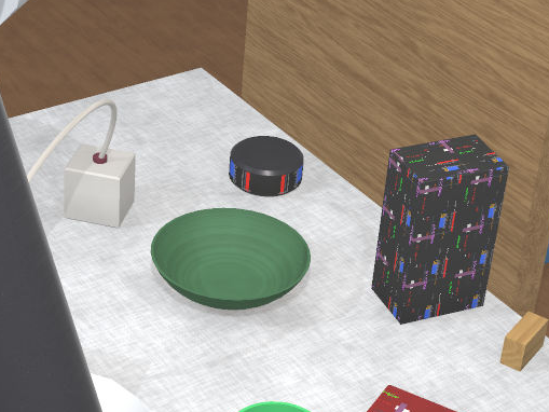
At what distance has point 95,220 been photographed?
1.70 m

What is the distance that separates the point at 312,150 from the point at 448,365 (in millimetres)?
1410

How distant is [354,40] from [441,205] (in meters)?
1.23

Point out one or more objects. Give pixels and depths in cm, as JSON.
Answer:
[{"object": "can", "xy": [265, 166], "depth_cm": 175.9}, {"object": "block", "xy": [523, 341], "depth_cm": 152.5}, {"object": "box", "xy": [438, 228], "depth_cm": 153.5}]

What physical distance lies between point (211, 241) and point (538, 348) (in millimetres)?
363

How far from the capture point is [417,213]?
4.961 ft

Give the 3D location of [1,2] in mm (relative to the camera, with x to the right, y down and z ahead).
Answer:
(-182, -135, 1033)

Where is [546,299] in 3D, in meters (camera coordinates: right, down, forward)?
(0.494, 0.170, 2.825)

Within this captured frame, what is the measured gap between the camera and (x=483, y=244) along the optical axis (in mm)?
1575

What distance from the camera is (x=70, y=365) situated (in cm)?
105.6

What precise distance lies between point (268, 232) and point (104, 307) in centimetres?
20.2

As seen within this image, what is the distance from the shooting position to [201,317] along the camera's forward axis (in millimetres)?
1573

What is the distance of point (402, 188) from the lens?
1.53 m

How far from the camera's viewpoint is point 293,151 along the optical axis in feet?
5.88

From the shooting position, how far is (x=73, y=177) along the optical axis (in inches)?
65.78
